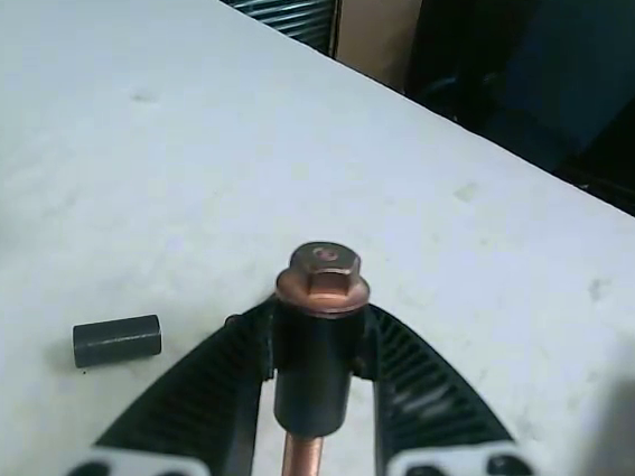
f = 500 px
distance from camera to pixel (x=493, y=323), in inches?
Its depth is about 11.0 in.
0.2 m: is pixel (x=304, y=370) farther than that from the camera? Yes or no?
no
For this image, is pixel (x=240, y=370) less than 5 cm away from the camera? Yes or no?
no
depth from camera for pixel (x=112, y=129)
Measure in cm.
About 34.3 cm.
